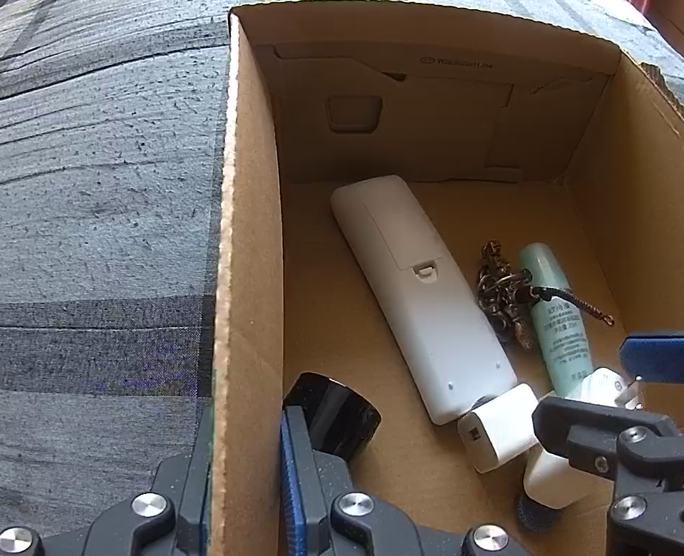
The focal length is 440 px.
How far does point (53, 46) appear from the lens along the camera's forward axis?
35.3 cm

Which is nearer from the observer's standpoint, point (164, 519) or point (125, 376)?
point (164, 519)

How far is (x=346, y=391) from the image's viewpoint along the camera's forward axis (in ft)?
0.514

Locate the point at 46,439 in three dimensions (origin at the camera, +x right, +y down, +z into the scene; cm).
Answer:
(-13.7, 7.7, 16.3)

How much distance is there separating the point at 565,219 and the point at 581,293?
0.180 ft

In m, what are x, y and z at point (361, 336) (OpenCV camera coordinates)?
(0.010, 0.027, 0.207)

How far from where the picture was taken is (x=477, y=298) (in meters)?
0.212

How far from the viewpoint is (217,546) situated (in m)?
0.064

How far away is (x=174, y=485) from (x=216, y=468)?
0.017 m

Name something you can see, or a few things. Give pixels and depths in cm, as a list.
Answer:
- black cap (338,413): 15.4 cm
- keychain (501,288): 21.1 cm
- cardboard box (247,213): 11.4 cm
- teal tube (558,313): 19.9 cm
- white remote (419,300): 20.2 cm

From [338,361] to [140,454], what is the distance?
0.100 meters

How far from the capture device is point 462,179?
27.0 centimetres

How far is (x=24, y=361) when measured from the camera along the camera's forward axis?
0.182 m

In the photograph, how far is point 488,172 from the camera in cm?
26.6

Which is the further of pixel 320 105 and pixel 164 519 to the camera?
pixel 320 105

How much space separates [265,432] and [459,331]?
12.1 cm

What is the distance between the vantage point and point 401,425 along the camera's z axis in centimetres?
18.7

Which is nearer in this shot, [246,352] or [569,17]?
[246,352]
